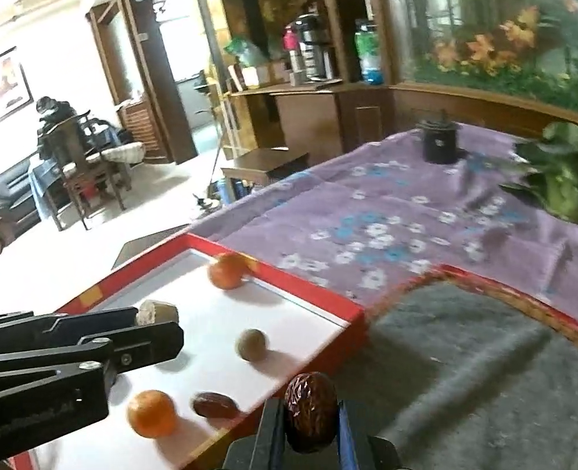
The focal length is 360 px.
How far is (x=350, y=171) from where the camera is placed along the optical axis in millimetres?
543

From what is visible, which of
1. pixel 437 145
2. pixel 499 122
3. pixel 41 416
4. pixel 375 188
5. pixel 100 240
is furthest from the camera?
pixel 100 240

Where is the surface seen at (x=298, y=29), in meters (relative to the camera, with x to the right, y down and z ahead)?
(0.037, -1.164, 1.767)

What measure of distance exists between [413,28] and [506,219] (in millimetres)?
1310

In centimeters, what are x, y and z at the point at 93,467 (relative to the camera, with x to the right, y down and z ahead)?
(-13.8, 14.8, 17.9)

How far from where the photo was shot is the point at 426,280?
0.29 meters

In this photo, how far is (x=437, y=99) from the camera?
4.283 ft

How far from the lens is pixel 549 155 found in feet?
1.07

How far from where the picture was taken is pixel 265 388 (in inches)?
8.80

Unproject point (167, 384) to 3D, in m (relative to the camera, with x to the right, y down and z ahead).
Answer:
(-0.092, 0.107, 0.239)

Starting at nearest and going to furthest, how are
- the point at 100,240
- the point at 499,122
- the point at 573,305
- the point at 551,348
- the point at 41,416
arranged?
the point at 41,416 < the point at 551,348 < the point at 573,305 < the point at 499,122 < the point at 100,240

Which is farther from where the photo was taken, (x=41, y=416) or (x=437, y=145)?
(x=437, y=145)

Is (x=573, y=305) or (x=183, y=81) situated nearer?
(x=573, y=305)

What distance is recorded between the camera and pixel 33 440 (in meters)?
0.07

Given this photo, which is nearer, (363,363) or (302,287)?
(363,363)

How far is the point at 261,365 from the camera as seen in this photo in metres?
0.24

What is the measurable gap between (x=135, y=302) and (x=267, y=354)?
0.18m

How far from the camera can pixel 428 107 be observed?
53.46 inches

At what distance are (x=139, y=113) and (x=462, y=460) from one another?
4.50 metres

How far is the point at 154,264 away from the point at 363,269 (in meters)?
0.24

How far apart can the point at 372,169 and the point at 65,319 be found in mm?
480

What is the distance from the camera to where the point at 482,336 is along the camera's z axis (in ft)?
0.75

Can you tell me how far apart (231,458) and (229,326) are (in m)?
0.21
